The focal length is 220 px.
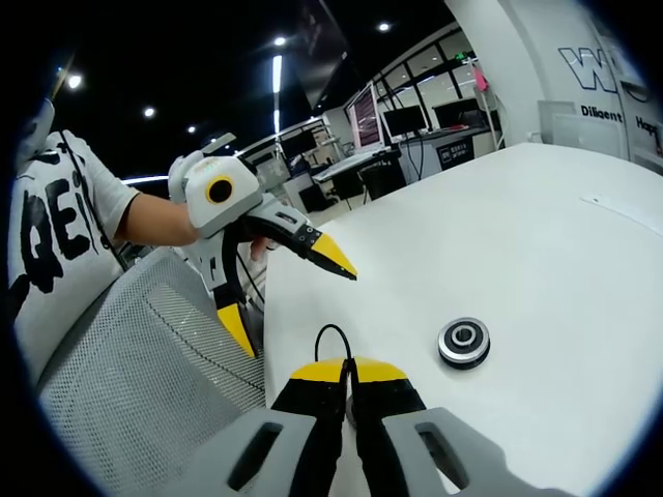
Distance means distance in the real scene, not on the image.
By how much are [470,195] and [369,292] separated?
31.4 centimetres

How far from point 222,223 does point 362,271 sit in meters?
0.195

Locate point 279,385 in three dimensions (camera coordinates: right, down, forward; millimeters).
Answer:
(-61, 130, 183)

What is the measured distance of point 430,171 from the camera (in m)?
1.865

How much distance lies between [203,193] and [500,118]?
2692 mm

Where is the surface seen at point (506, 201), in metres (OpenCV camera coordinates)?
(0.300, -0.097, 0.310)

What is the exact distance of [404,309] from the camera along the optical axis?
0.216 metres

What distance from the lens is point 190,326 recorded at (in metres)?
0.197

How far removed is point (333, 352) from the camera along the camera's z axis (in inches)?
7.95

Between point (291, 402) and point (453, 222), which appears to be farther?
point (453, 222)

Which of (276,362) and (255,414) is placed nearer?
(255,414)

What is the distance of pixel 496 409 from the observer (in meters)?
0.091

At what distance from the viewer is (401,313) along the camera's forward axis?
0.697 feet

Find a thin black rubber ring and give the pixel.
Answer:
(329,340)

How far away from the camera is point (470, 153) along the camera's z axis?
5.872 feet

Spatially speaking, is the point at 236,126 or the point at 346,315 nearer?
the point at 346,315

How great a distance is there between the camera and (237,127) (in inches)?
146.44

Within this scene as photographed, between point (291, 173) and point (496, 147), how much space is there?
329.4 cm
